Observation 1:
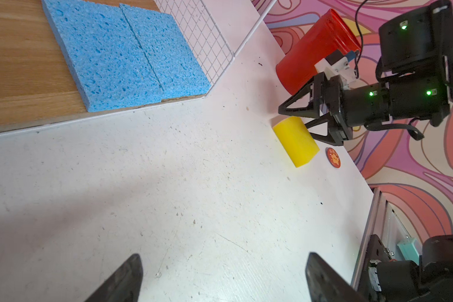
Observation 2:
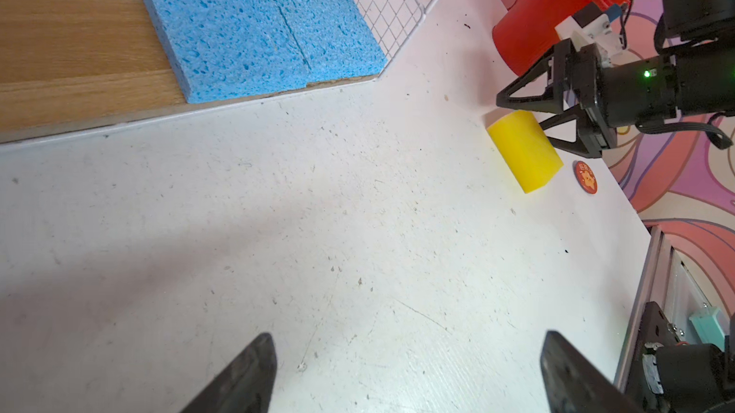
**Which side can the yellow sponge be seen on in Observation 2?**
Right

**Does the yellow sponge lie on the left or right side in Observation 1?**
Right

